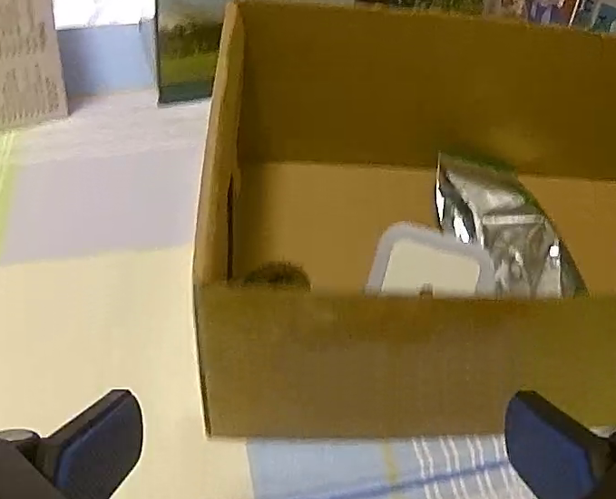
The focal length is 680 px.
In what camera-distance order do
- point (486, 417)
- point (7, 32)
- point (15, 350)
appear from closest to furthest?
point (486, 417) < point (15, 350) < point (7, 32)

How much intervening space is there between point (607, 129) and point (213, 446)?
0.340m

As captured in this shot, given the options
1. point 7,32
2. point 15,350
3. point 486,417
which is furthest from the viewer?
point 7,32

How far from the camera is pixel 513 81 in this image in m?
0.414

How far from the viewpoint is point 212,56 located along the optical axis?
480 mm

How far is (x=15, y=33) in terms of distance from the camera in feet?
1.341

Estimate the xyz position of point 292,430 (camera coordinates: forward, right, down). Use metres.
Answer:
(0.321, -0.008, 0.088)

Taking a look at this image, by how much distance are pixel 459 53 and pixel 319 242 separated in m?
0.146

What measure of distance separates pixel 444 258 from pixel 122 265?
18.8 centimetres

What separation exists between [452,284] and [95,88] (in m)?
0.325

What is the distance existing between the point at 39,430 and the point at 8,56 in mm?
256

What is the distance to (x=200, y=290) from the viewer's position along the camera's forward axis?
0.763 feet

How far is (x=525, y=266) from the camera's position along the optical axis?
1.205 feet

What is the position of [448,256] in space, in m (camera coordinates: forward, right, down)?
(0.352, 0.074, 0.004)

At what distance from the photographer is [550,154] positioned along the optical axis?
461 millimetres

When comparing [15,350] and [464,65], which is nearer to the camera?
[15,350]

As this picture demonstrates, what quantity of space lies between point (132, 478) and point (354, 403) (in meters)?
0.115

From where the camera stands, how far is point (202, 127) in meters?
0.486

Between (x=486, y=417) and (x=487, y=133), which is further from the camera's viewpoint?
(x=487, y=133)

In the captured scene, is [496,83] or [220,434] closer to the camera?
[220,434]

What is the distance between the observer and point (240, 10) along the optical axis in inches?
14.54

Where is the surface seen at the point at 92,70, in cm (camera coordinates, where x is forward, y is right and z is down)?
(52.4, -17.8, -14.7)

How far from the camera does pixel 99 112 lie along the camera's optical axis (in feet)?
1.603
